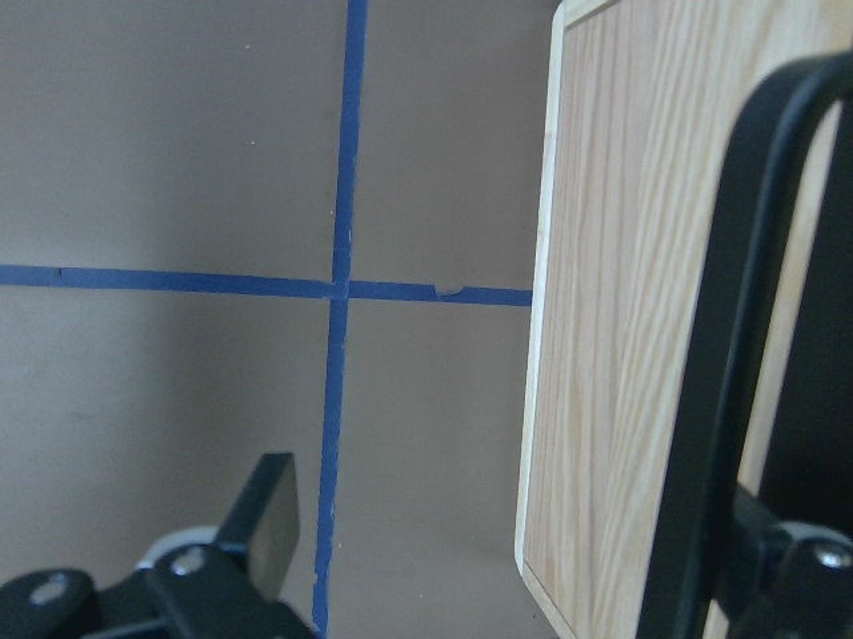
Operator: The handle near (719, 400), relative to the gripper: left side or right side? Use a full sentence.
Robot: To reach the handle near (719, 400), the hand has to go right.
